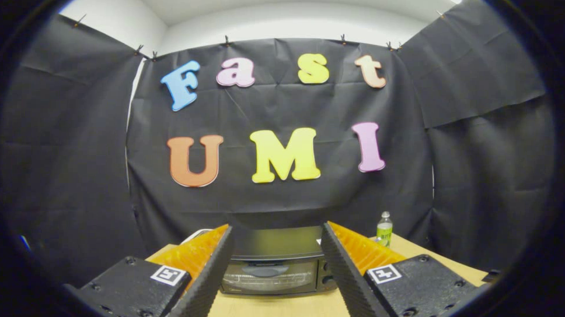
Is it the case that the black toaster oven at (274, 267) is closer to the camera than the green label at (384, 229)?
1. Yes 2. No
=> 1
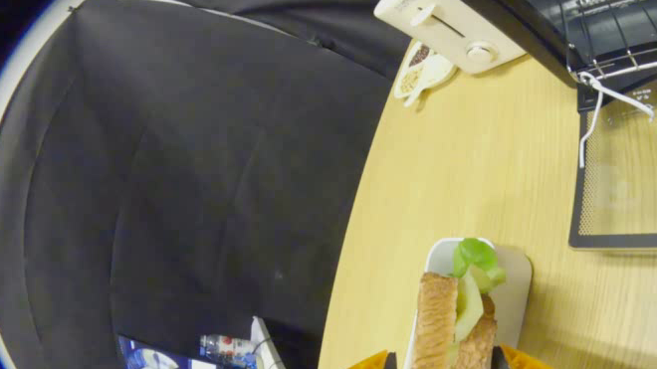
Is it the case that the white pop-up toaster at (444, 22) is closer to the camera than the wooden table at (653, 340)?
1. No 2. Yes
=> 1
